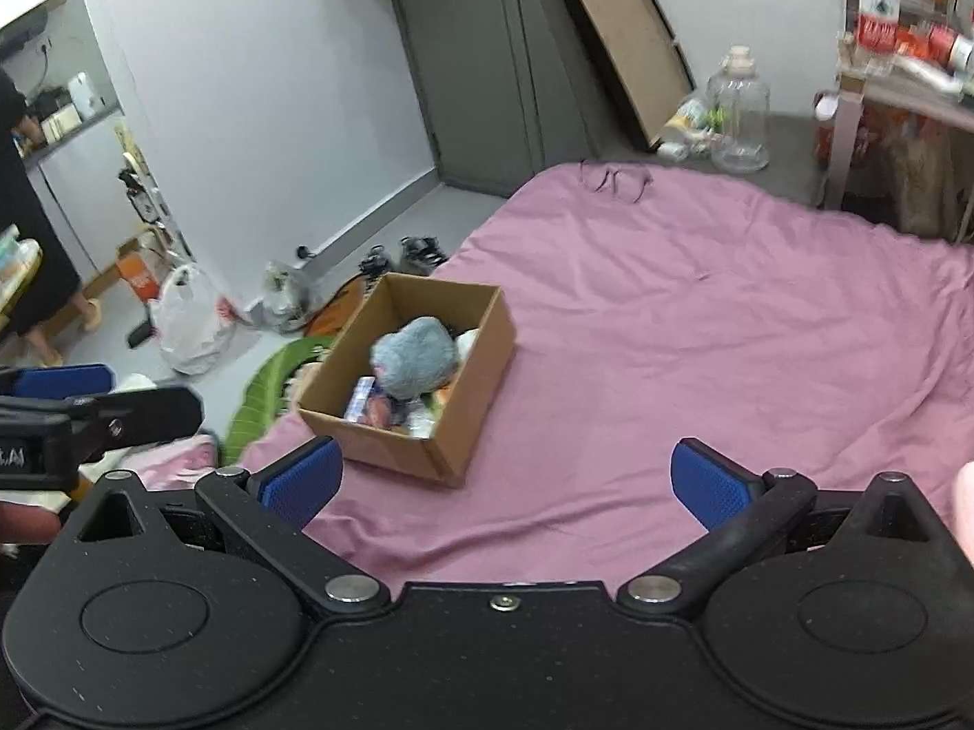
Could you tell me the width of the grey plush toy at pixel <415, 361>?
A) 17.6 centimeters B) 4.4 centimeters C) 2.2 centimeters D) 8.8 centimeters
D)
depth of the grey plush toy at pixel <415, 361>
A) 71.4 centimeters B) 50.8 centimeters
B)
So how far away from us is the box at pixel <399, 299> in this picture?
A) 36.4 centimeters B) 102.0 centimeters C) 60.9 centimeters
C)
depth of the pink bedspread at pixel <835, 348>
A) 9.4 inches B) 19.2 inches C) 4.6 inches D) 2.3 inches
B)
